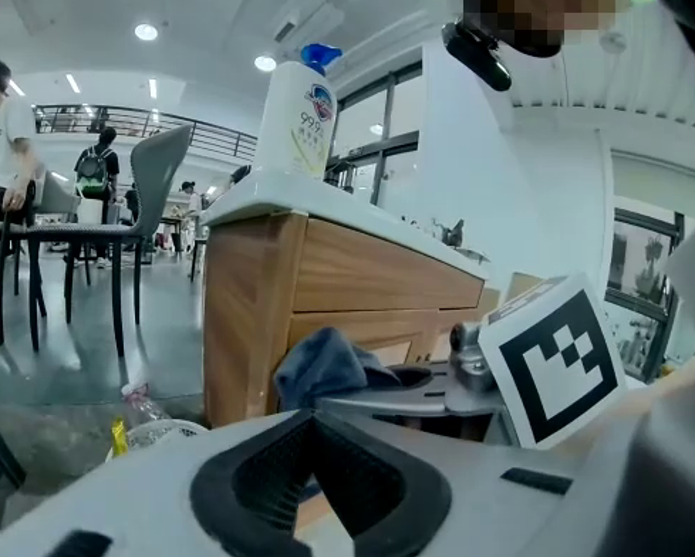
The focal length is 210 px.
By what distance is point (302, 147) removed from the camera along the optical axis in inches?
7.49

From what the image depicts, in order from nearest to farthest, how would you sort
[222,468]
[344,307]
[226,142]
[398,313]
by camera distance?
[222,468] < [344,307] < [398,313] < [226,142]

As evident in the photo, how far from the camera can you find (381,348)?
26.8 centimetres

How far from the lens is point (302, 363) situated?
0.472 ft

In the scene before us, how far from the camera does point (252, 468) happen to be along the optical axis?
52 mm

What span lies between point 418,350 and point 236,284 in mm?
288

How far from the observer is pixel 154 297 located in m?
1.07

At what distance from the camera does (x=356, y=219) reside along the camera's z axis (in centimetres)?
18.3

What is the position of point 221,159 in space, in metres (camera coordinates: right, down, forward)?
(-2.973, -3.047, 4.456)

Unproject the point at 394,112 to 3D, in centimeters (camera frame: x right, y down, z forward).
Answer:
(94.0, -301.8, 352.7)

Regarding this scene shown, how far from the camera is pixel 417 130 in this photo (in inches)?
125.91

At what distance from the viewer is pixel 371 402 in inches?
4.60

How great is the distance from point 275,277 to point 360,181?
171.39 inches

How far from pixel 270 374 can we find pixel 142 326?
3.329ft

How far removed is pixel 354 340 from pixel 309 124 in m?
0.22

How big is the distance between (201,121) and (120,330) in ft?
19.31

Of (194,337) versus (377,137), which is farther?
(377,137)

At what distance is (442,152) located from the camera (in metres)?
2.69

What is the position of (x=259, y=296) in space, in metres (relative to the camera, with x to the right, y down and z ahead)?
(-0.073, 0.014, 0.168)

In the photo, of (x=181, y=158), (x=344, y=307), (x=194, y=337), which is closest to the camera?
(x=344, y=307)

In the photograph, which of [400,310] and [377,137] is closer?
[400,310]

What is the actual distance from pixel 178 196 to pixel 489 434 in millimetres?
5325

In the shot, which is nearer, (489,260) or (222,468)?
(222,468)
